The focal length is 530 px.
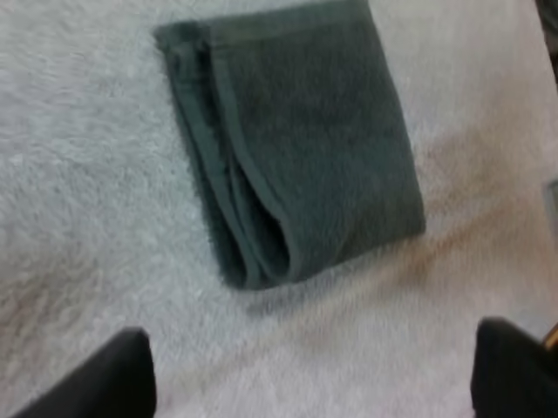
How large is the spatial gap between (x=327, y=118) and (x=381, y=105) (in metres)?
0.042

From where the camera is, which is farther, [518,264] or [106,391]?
[518,264]

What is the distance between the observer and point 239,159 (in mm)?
265

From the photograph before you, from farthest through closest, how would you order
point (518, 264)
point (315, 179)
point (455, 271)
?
1. point (518, 264)
2. point (455, 271)
3. point (315, 179)

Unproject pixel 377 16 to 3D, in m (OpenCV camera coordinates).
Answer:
(0.062, -0.143, 0.379)

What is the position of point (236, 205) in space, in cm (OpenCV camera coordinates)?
(-2.7, -0.7, 26.7)

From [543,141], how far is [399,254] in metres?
0.257

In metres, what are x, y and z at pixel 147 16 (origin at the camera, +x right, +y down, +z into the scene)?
(-0.070, -0.099, 0.262)

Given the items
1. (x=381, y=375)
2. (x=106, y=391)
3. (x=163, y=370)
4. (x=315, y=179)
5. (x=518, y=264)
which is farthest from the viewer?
(x=518, y=264)

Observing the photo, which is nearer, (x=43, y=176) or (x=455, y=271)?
(x=43, y=176)

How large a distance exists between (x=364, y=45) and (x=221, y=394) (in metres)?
0.213

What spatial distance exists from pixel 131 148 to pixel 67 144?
2.8 centimetres

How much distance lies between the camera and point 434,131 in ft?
1.333

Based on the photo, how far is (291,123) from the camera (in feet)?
0.946

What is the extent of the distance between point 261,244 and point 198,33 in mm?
109

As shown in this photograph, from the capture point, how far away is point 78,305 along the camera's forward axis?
0.222 m

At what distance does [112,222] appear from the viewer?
0.775 feet

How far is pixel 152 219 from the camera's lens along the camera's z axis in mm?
248

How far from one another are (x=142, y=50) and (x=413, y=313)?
24.0 cm

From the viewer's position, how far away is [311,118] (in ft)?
0.968

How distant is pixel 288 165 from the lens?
11.10 inches

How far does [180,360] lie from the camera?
0.249 metres

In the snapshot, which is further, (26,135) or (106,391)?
(26,135)
